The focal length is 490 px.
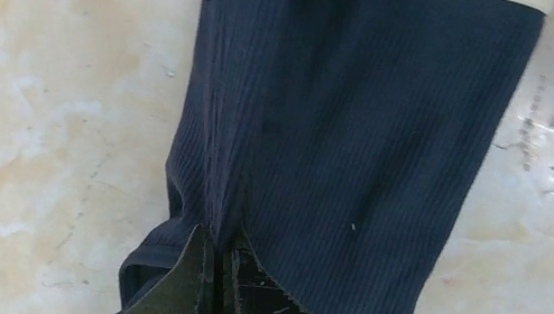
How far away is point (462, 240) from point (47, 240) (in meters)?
0.169

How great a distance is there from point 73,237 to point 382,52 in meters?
0.147

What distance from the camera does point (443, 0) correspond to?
7.03 inches

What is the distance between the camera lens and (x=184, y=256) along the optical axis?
112 millimetres

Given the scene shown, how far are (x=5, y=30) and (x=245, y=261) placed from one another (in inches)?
6.47

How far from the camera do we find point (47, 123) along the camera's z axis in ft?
0.657

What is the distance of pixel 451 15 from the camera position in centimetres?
17.8

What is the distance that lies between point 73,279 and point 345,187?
0.123 m

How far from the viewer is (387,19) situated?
7.13 inches

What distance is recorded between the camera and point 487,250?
180 millimetres

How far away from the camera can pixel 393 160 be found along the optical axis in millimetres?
181

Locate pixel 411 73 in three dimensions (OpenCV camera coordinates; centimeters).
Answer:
(4.7, -2.9, 18.0)

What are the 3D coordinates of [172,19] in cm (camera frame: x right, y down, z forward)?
(-4.2, -5.5, 19.1)

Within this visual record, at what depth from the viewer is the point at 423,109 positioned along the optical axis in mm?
179

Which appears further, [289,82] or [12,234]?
[12,234]

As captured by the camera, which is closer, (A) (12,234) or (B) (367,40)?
(B) (367,40)

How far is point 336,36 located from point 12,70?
138 millimetres

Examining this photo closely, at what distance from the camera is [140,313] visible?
7.9cm

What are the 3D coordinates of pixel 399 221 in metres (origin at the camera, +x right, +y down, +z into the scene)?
(0.043, 0.023, 0.179)

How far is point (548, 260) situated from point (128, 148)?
16.2 cm
